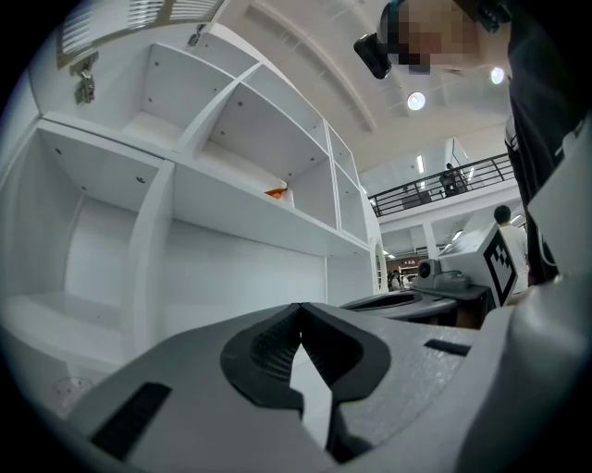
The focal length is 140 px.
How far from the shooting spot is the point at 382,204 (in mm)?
3775

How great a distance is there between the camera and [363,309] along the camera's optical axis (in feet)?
0.334

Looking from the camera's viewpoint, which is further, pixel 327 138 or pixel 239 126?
pixel 327 138

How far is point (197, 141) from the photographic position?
0.719 feet

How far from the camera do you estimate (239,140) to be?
0.415 m

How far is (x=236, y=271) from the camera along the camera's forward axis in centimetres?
40.4

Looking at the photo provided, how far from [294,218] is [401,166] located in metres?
5.745

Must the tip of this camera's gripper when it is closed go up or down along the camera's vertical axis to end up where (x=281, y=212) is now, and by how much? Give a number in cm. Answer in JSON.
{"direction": "up", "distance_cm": 9.8}

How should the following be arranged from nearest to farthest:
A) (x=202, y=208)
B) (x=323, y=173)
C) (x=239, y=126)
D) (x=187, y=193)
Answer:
(x=187, y=193), (x=202, y=208), (x=239, y=126), (x=323, y=173)

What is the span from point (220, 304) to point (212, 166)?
43.7 cm

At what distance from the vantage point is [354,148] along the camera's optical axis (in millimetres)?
3891

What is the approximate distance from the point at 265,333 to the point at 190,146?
28.0 centimetres

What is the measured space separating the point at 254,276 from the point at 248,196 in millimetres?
311

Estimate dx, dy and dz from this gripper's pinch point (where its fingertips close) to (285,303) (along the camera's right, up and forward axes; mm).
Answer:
(-54, -209, 397)

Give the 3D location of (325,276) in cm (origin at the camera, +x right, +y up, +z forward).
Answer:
(14.8, -21.8, 71.6)

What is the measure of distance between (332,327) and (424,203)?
4.600m

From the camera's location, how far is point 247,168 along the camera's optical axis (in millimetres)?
499

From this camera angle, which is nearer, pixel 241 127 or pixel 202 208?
pixel 202 208

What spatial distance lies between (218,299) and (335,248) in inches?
17.29

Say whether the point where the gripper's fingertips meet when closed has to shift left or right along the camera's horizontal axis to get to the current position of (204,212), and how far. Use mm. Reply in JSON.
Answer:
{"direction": "left", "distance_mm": 210}

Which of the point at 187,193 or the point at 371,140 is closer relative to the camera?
the point at 187,193

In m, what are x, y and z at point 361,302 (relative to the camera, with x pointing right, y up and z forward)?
(0.059, -0.062, 0.115)

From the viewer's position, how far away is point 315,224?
321 millimetres

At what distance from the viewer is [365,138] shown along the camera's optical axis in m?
3.586

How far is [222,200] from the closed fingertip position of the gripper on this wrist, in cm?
21.7

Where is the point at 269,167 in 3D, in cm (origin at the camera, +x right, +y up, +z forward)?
(-11.6, 28.8, 54.8)

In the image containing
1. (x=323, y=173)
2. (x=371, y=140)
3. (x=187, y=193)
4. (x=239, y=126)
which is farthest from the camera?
(x=371, y=140)
